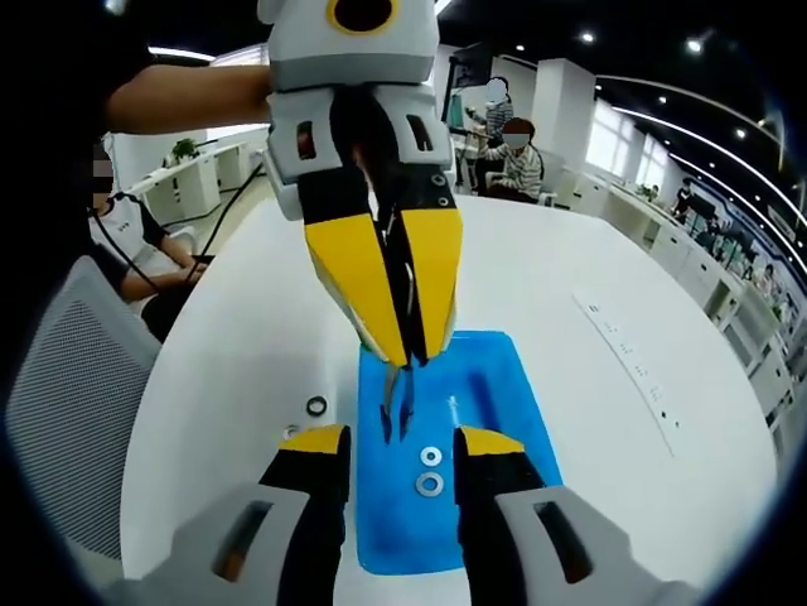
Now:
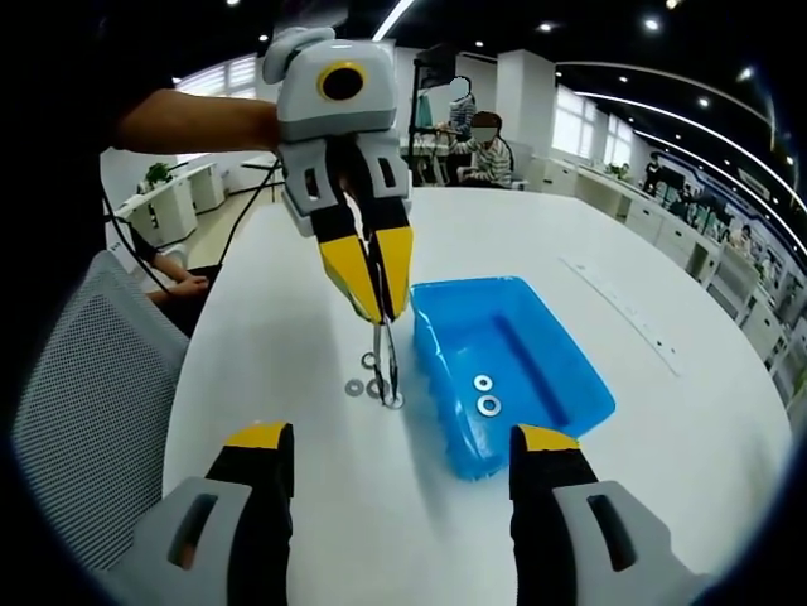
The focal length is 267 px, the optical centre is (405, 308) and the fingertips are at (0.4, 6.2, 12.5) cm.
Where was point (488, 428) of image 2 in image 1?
[426, 512]
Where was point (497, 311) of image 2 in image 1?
[476, 368]
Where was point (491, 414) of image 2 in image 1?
[431, 495]
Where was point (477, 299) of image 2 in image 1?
[459, 353]
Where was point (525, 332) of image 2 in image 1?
[501, 400]
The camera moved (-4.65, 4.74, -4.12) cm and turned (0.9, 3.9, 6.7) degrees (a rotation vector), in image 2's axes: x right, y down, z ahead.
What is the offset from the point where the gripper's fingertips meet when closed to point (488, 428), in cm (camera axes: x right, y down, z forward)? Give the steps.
Match in image 1: (426, 512)
Lens distortion: too large to triangulate
Estimated depth ≈ 18.5 cm
Right of the camera ≈ 6.4 cm
Down from the camera ≈ 9.3 cm
From the fingertips = (right, down, depth) - fingertips = (6.4, 9.3, 18.5) - (0.4, 6.2, 12.5) = (6.0, 3.1, 6.0) cm
Between the fingers? no
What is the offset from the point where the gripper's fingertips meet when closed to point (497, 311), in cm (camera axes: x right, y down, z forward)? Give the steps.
Match in image 1: (476, 368)
Lens distortion: small
Corrected for the turn = (476, 368) rotated by (-0.9, -3.9, -6.7) degrees = (464, 364)
Parallax in y = 364 - 311 = 53 px
Pixels from centre = 364 - 308 = 56 px
Depth = (focal length × move down - pixels from centre × move ahead) / parallax = (267 × 4.74 - 56 × (-4.12)) / 53 = (1265.58 - (-230.72)) / 53 = 1496.3 / 53 = 28.2 cm
Right of the camera ≈ 10.1 cm
Down from the camera ≈ 0.3 cm
From the fingertips = (right, down, depth) - fingertips = (10.1, 0.3, 28.2) - (0.4, 6.2, 12.5) = (9.7, -5.9, 15.7) cm
Between the fingers? no
